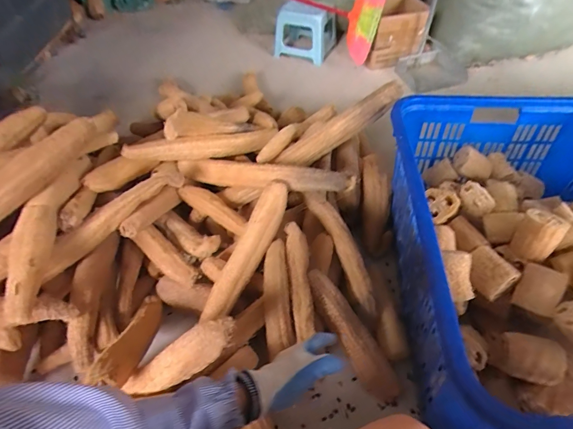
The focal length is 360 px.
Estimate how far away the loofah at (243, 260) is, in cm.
84.5
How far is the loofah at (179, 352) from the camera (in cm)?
69.7
